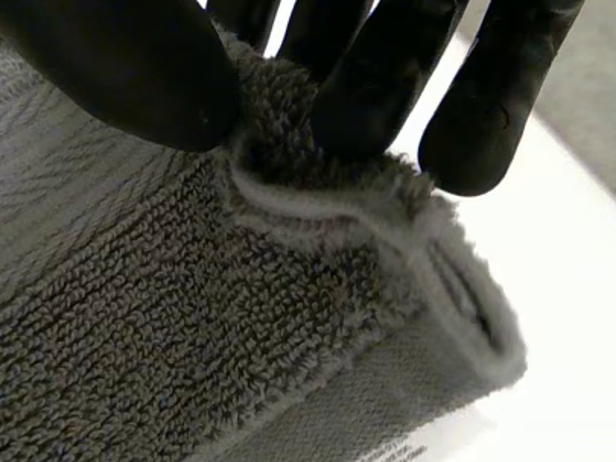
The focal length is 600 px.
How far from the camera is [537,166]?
471 millimetres

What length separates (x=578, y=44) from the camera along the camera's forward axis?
19.72 inches

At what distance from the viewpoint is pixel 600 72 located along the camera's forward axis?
0.50m

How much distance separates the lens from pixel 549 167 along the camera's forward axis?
1.580ft

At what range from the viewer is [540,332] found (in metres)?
0.33
